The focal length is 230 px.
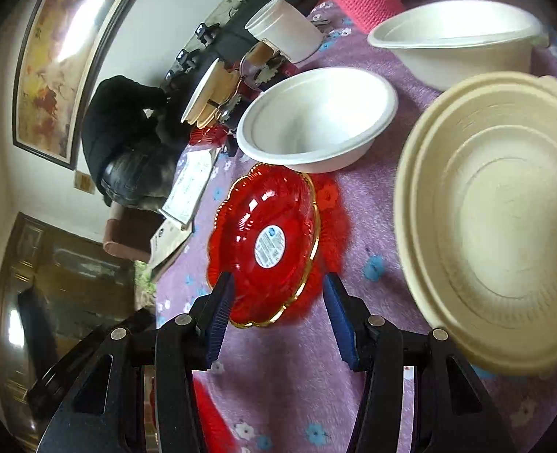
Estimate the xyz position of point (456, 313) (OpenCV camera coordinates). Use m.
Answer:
(0.075, 0.037, 0.068)

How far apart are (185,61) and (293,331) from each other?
1.49 metres

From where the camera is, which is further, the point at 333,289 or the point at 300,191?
the point at 300,191

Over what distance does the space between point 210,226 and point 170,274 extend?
0.16m

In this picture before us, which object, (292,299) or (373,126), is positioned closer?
(373,126)

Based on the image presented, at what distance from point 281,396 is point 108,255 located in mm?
3339

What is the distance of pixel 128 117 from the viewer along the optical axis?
735mm

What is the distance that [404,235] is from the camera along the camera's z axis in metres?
0.09

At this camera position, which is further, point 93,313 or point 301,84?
point 93,313

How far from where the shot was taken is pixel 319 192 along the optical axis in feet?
0.63

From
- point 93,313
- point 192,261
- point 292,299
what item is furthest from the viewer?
point 93,313

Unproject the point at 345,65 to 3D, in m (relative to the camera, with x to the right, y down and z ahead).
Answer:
(0.080, -0.191, 0.210)

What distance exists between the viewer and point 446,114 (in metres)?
0.08

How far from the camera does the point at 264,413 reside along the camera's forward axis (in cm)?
15.7

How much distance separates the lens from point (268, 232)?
225mm

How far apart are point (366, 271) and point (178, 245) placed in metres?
0.35

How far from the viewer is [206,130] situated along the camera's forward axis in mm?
365

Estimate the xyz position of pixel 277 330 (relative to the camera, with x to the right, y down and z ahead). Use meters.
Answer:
(-0.001, 0.090, 0.181)

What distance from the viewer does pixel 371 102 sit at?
0.14 metres

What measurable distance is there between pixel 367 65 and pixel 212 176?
312 millimetres

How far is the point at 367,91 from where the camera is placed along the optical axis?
0.458ft

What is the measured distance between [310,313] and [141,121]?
1.02 meters

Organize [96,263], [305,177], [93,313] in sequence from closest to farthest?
1. [305,177]
2. [93,313]
3. [96,263]
